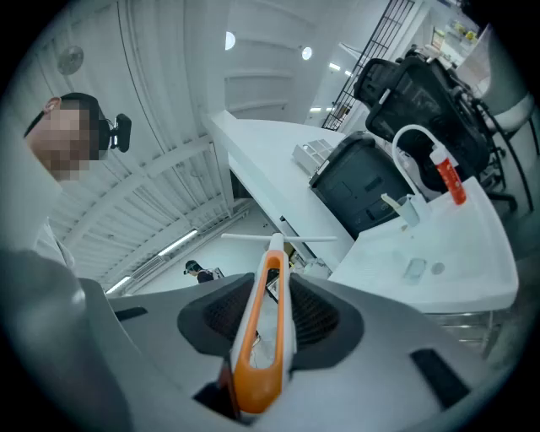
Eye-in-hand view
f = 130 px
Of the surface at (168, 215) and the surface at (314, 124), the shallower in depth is the surface at (168, 215).
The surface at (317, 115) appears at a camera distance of 4.89 meters.
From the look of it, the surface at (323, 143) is 2.56 meters from the camera.
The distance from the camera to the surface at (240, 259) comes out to 4.02 meters.
